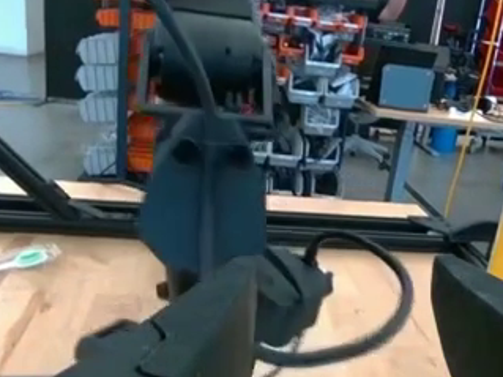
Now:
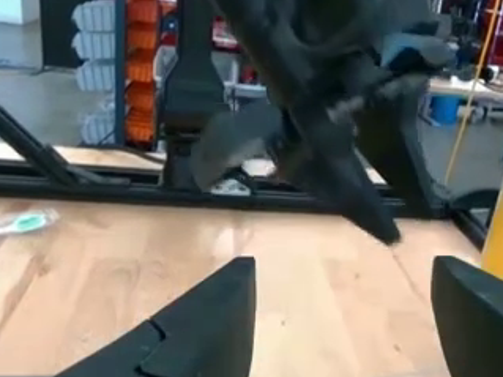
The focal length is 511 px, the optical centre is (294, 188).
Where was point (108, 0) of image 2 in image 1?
[111, 34]
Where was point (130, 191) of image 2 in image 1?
[132, 226]
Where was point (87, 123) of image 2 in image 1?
[89, 154]
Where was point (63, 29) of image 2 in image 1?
[68, 61]
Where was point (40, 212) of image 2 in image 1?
[41, 247]
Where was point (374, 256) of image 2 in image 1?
[374, 291]
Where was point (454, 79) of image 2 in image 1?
[453, 110]
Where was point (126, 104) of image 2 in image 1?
[128, 135]
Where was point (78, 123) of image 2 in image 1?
[80, 154]
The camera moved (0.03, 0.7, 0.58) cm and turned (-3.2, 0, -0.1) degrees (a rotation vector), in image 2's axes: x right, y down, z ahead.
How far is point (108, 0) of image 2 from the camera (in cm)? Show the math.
Match in image 1: (111, 34)
Lens distortion: small
With the camera's turn undone = (111, 34) rotated by (3.2, 0, 0.1) degrees = (108, 2)
Parallax in y = 2 - 0 = 2 px, too small to triangulate
Depth by eye ~ 235.5 cm
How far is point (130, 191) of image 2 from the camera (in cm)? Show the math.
Match in image 1: (132, 226)
Lens distortion: small
With the camera's turn undone = (132, 226) rotated by (3.2, 0, 0.1) degrees = (132, 197)
Parallax in y = 197 - 191 = 6 px, too small to triangulate
Depth by eye ~ 61.4 cm
